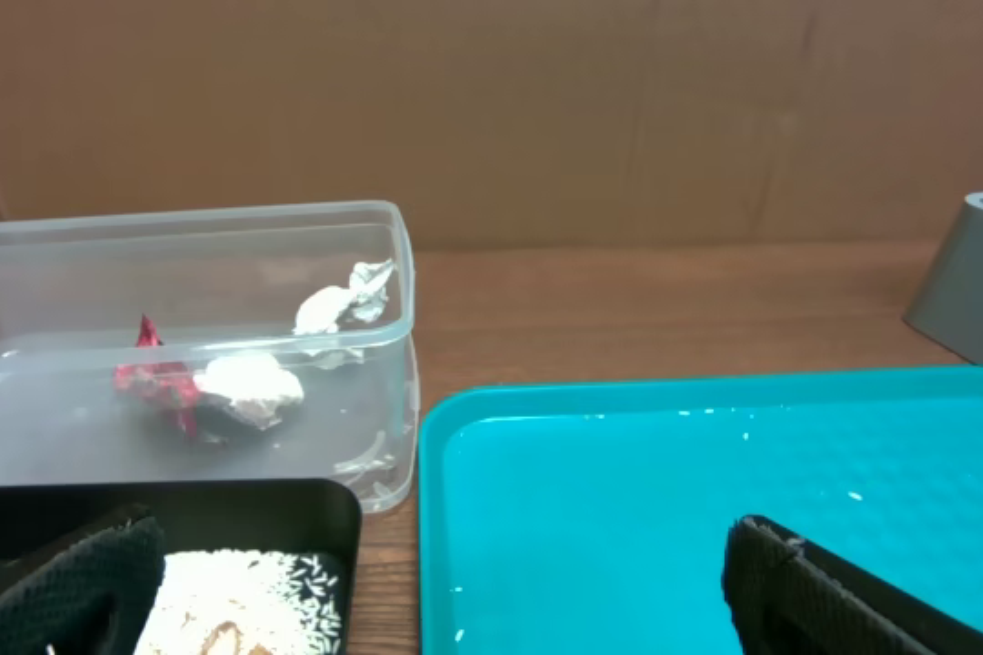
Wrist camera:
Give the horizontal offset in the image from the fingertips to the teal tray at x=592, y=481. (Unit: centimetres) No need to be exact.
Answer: 8 centimetres to the right, approximately.
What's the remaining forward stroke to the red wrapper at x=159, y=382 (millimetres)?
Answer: 161 millimetres from the fingertips.
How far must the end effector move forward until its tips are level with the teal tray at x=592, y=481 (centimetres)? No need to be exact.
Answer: Close to 19 centimetres.
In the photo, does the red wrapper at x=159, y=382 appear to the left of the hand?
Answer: yes
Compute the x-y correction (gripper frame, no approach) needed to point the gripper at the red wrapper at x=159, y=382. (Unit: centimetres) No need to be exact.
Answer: It's 13 centimetres to the left and 7 centimetres down.
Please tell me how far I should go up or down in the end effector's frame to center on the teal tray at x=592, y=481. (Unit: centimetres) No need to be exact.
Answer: For the arm to point straight at the teal tray at x=592, y=481, its up/down shift in gripper coordinates is 15 centimetres down.
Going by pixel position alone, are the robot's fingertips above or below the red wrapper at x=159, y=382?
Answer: The robot's fingertips appear below the red wrapper at x=159, y=382 in the frame.
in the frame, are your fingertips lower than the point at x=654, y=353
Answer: Yes.
